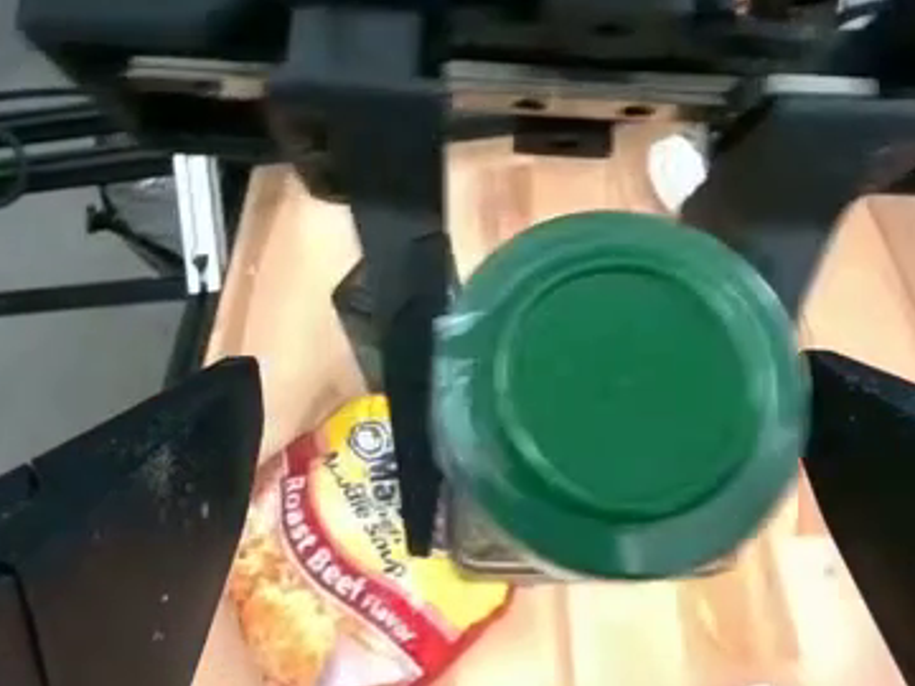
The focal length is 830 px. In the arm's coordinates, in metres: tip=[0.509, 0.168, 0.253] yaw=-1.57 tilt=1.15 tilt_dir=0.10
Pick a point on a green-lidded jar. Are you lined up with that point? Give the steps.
Green-lidded jar: at (621, 379)
Going straight down, the gripper lands at: (550, 399)
Error right in the image ≈ 0.010 m
Error up in the image ≈ -0.005 m, after correcting for the viewing angle (in raw pixels, the point is above the landing spot)
Image right, in the arm's axes = (cos(yaw), sin(yaw)) = (cos(-1.57), sin(-1.57)) = (0.001, -1.000)
Image up, in the arm's axes = (-sin(yaw), cos(yaw)) = (1.000, 0.001)
Move = error right × image right + error up × image up = 0.010 × (0.001, -1.000) + (-0.005) × (1.000, 0.001) = (-0.005, -0.010) m
New position = tip + move = (0.509, 0.168) + (-0.005, -0.010) = (0.504, 0.158) m
Distance to move = √((-0.005)² + (-0.010)²) = 0.011 m
Lined up (within 0.02 m)? 0.011 < 0.02, so yes
